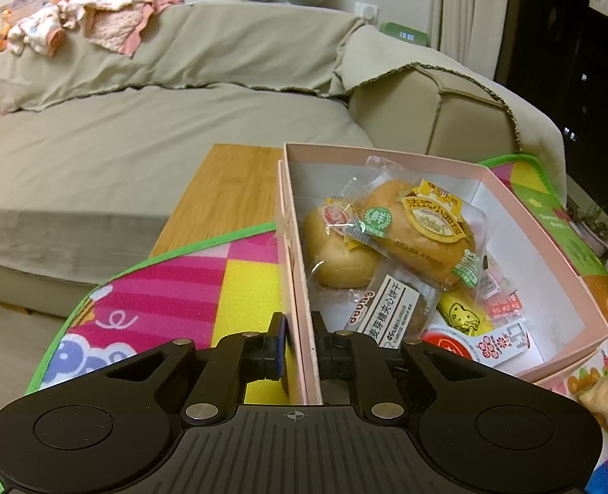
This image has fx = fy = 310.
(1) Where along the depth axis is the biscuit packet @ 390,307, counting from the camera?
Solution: 17.2 cm
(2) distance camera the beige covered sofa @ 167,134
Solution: 52.9 cm
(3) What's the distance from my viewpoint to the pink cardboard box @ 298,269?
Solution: 13.9 cm
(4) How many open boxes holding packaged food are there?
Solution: Just one
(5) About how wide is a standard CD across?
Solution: About 12 centimetres
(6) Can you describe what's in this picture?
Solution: A black gripper is at the side of an open pink box of packaged snacks on a colourful mat, with a beige covered sofa behind it.
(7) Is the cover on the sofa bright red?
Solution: No, it's beige
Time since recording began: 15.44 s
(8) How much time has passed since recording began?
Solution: 15.44 s
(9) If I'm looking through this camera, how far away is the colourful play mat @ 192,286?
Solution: 19.9 cm
